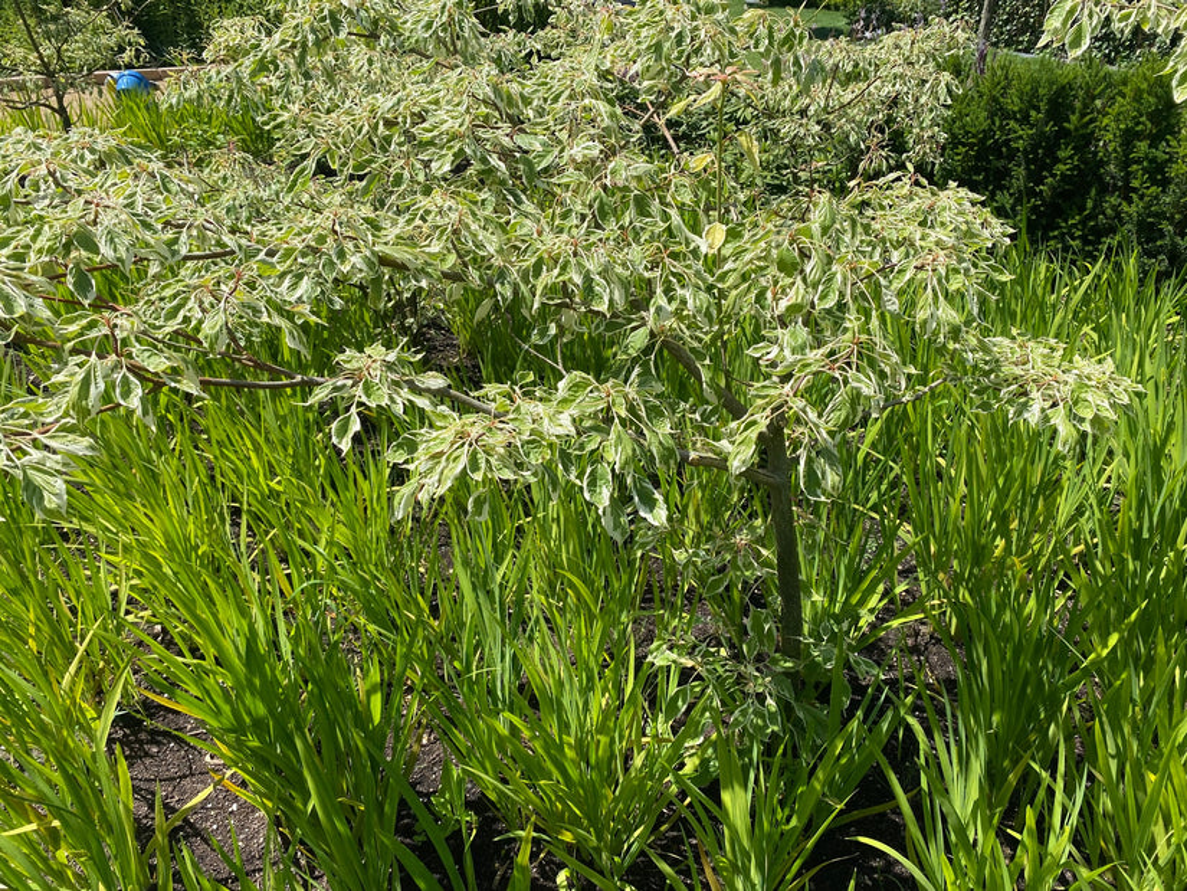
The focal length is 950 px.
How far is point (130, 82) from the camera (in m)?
7.365
